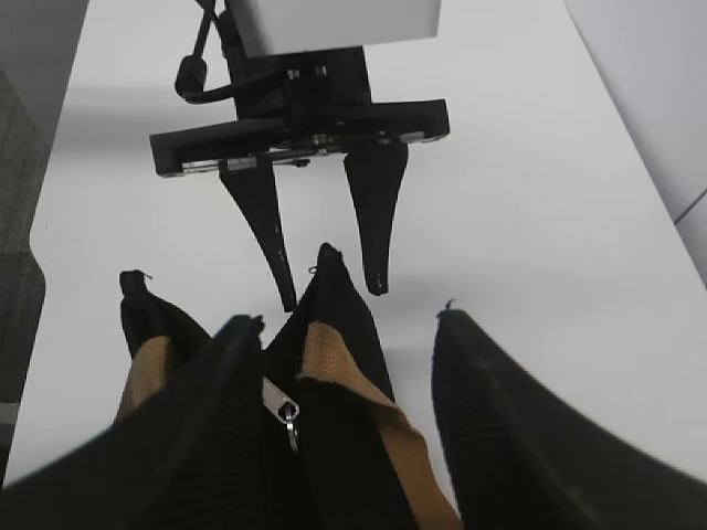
Question: sideways move needed to align with the bag at (327, 266)?
Answer: Maybe 0.009 metres left.

